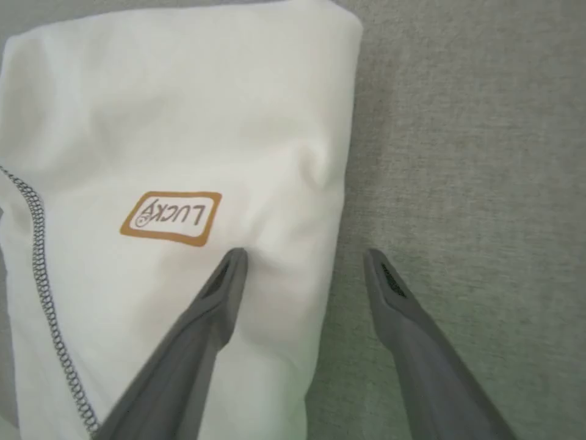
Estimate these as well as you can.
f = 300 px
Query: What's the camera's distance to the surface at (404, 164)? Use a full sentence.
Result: The surface at (404, 164) sits 13.1 centimetres from the camera.
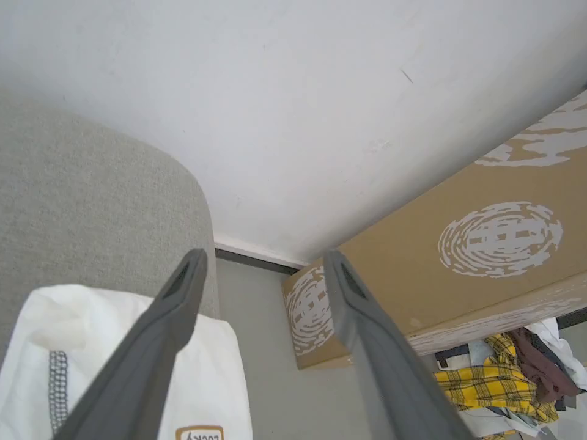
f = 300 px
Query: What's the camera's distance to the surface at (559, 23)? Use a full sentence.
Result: The surface at (559, 23) sits 49.7 centimetres from the camera.
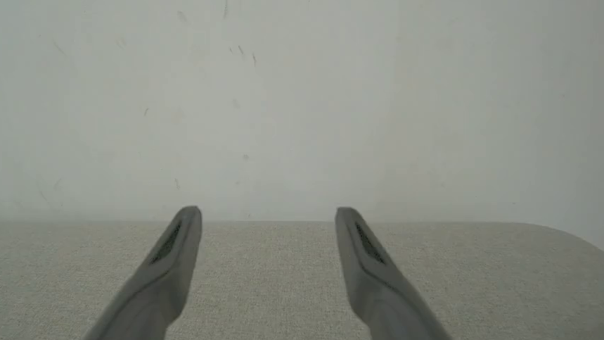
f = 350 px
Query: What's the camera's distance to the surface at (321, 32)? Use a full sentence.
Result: The surface at (321, 32) sits 52.9 centimetres from the camera.
